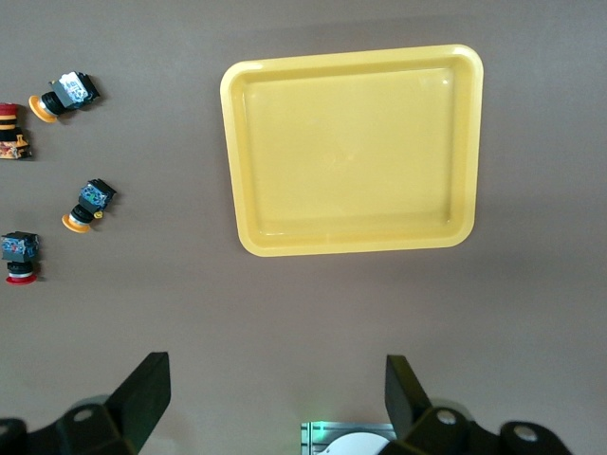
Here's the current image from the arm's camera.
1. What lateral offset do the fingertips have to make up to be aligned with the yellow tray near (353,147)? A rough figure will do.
0.08 meters right
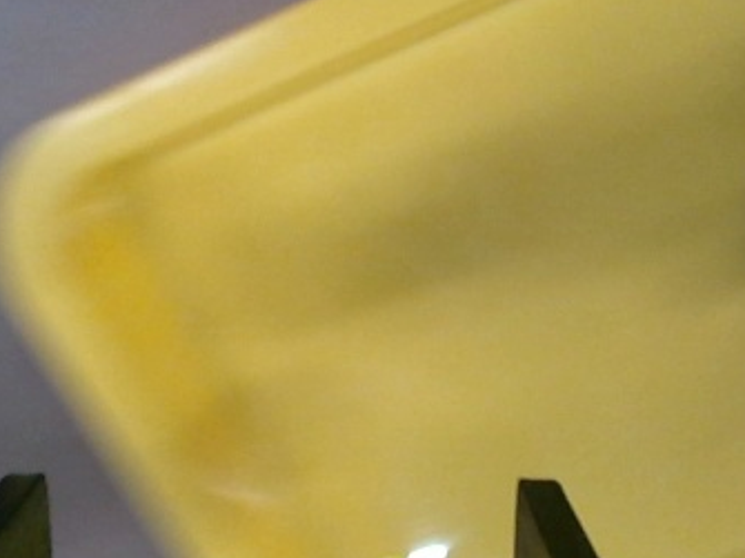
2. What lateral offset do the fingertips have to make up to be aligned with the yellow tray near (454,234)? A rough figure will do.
0.04 meters right
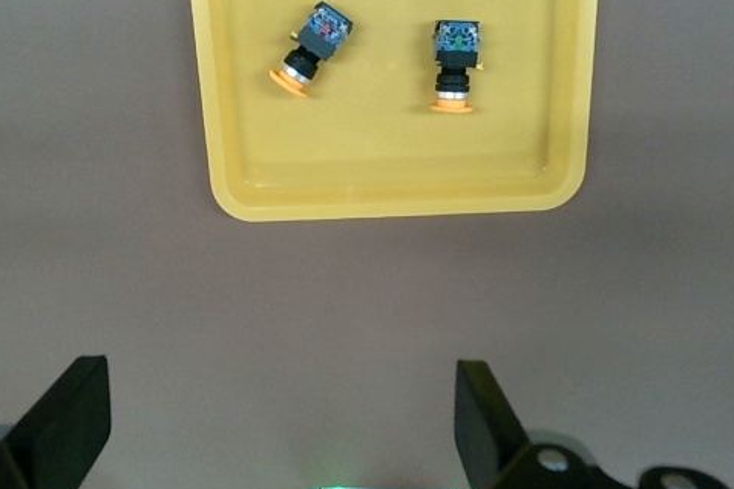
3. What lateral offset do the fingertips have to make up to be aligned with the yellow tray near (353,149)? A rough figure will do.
0.04 meters right
